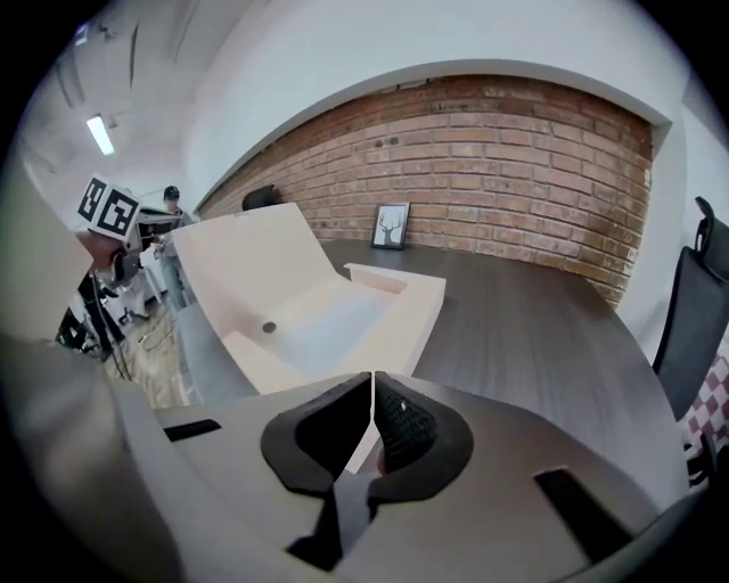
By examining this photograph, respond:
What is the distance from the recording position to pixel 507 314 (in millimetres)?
286

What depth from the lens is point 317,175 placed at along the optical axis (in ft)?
2.637

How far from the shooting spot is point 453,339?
252mm

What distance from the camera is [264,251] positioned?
0.348m

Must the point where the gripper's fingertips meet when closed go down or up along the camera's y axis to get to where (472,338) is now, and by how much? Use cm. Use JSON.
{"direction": "down", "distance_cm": 2.4}

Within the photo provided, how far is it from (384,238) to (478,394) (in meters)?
0.647

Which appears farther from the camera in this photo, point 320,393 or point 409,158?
point 409,158

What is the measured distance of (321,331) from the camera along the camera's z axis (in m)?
0.292

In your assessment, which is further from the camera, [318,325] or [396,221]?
[396,221]

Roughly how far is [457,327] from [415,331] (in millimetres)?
119

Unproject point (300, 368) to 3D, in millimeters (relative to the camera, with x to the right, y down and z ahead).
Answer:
(-107, 113, 226)

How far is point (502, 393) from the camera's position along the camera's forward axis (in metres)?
0.161

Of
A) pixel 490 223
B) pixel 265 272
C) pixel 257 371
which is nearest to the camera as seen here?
pixel 257 371

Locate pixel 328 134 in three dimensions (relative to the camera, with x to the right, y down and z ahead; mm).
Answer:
(-222, -769, 659)

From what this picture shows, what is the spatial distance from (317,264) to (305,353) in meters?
0.258

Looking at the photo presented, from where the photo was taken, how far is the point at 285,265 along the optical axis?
0.378 m

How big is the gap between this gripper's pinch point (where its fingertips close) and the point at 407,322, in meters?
0.122

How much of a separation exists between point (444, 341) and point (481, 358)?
60mm

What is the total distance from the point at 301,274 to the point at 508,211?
699mm

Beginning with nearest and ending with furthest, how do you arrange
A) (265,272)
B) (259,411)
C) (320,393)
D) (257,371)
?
(259,411) < (320,393) < (257,371) < (265,272)

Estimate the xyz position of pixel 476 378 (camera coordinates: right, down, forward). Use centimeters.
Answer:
(13.2, 11.3, 18.7)

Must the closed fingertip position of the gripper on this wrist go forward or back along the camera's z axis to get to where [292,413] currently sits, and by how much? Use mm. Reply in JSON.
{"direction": "back", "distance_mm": 48}

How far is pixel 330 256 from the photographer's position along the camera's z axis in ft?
2.194

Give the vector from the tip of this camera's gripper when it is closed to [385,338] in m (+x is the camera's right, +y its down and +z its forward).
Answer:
(0.021, 0.003, 0.088)

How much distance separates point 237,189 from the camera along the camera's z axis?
1279 millimetres

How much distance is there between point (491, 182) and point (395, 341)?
0.640 metres

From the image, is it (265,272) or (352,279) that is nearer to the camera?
(265,272)
